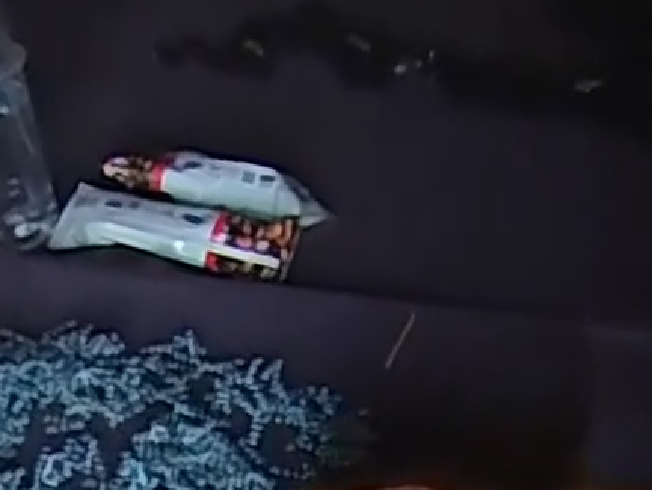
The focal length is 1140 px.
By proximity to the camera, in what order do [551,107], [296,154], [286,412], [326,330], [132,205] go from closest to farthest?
[286,412]
[326,330]
[132,205]
[551,107]
[296,154]

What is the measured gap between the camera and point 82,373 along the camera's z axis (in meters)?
0.599

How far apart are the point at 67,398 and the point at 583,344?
0.273m

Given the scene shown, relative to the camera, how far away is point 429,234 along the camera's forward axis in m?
0.886

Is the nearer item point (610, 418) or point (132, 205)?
point (610, 418)

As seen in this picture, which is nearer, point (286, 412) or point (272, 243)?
point (286, 412)

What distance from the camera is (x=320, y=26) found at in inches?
35.57

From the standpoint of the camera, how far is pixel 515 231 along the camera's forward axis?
2.833 feet

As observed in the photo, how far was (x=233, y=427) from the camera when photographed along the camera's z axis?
0.572 metres

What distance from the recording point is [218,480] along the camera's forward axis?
543 millimetres

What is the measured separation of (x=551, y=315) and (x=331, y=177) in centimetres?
29.7

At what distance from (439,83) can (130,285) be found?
1.007 feet

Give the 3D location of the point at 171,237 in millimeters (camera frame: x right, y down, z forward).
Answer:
(-94, -5, 695)

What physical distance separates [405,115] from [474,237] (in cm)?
11.6

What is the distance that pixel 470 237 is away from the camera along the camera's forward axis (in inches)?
34.49

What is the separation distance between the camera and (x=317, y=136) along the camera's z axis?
86.9 cm

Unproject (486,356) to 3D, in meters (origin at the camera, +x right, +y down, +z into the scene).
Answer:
(0.088, 0.061, 0.622)

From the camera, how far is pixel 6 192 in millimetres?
750

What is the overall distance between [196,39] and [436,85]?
202 millimetres

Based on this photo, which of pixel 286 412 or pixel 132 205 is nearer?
pixel 286 412

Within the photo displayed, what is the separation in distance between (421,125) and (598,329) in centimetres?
25.9

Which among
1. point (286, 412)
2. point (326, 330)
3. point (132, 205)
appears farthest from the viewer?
point (132, 205)

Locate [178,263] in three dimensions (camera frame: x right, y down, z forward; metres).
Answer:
(-0.090, 0.011, 0.699)
